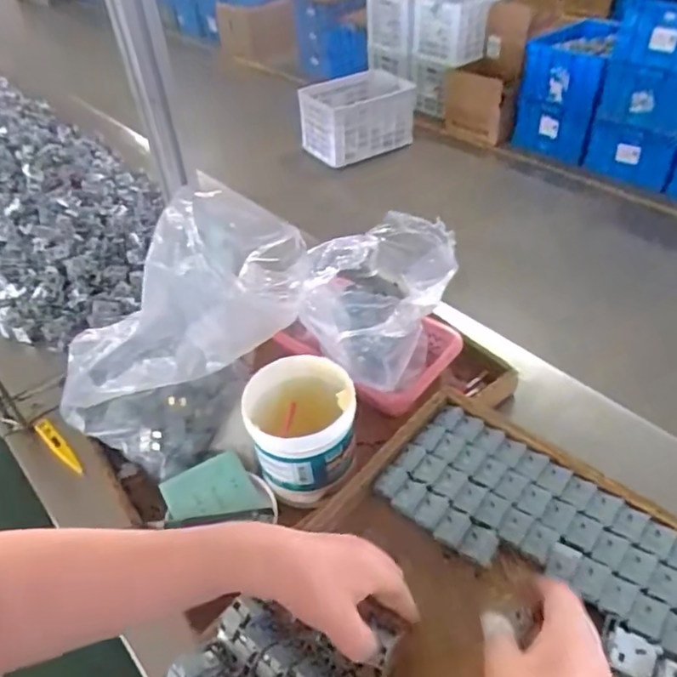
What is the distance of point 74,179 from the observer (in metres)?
1.232

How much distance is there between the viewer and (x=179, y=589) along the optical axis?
40.0 centimetres

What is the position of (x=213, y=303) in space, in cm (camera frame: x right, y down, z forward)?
(-13.2, -3.7, 60.7)

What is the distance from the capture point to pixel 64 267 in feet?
3.436

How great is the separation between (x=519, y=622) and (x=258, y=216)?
59.0cm

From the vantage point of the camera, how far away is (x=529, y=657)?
0.365 metres

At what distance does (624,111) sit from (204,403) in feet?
8.159

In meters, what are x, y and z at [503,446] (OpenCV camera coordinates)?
(0.165, 0.108, 0.574)

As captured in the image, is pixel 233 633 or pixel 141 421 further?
pixel 141 421

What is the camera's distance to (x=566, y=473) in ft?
1.779

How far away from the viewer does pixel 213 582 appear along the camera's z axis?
403 mm

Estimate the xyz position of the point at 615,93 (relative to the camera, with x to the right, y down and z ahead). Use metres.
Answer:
(1.187, -1.052, 2.461)

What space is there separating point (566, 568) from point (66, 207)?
3.537 ft

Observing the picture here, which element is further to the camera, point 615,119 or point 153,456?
point 615,119

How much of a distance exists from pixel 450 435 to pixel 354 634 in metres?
0.235

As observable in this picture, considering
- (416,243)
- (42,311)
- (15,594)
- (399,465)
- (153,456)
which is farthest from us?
(42,311)

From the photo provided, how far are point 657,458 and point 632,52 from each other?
7.087 feet

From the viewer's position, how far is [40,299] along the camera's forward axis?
1.016 m

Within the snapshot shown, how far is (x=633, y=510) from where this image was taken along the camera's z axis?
1.662 ft

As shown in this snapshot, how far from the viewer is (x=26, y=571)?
0.371 meters

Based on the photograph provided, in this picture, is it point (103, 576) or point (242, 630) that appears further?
point (242, 630)

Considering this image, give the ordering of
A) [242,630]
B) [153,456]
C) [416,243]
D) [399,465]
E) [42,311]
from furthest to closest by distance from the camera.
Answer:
[42,311], [416,243], [153,456], [399,465], [242,630]

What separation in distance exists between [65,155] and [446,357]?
102.7 centimetres
